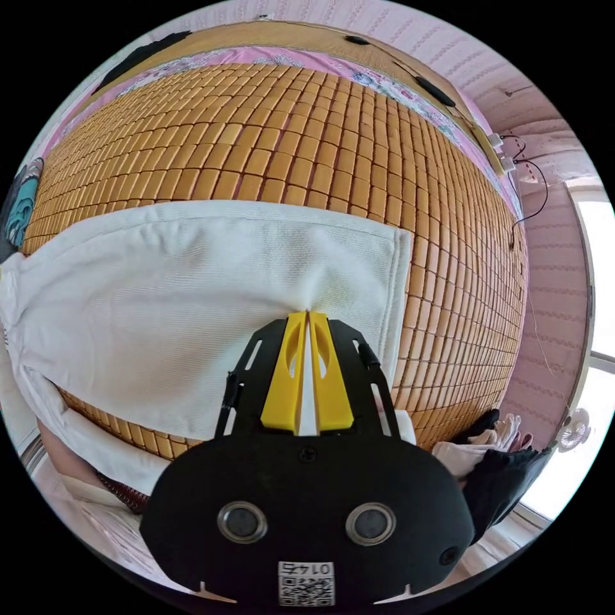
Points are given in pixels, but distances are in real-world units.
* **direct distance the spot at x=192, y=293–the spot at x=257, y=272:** 57 millimetres
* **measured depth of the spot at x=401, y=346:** 189 millimetres
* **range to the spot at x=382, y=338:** 177 millimetres
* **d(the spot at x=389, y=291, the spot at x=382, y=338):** 49 millimetres
